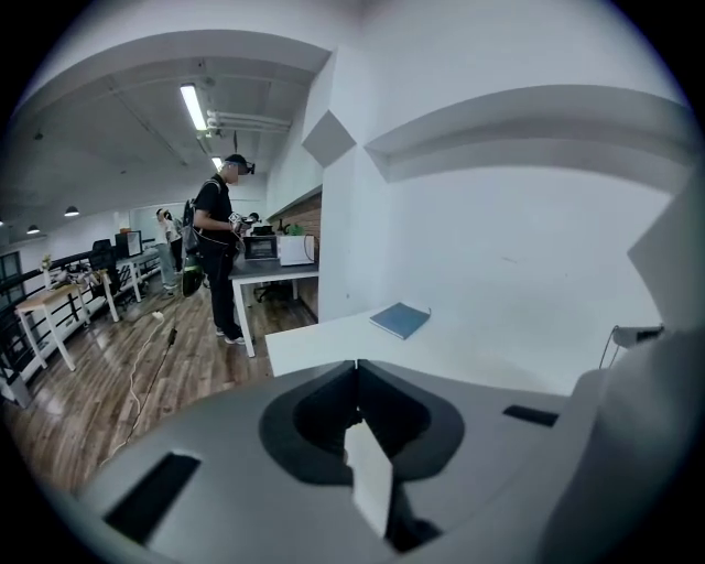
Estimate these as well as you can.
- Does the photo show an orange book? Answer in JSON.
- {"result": false}
